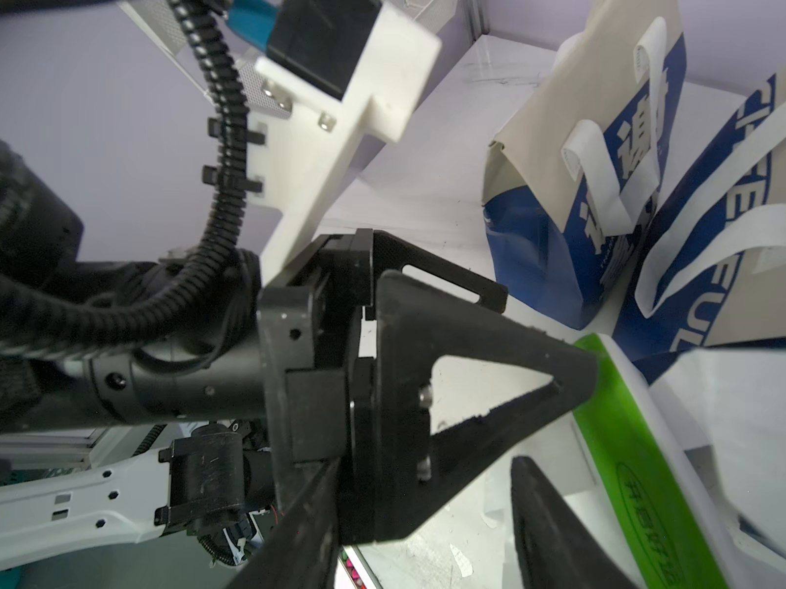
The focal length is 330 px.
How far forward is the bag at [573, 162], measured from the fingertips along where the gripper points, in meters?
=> about 0.177 meters
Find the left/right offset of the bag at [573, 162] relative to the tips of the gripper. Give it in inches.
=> 3.9 inches to the right
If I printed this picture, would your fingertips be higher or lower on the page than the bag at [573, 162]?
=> lower
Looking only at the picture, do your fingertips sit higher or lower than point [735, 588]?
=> higher
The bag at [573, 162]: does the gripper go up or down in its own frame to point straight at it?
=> up
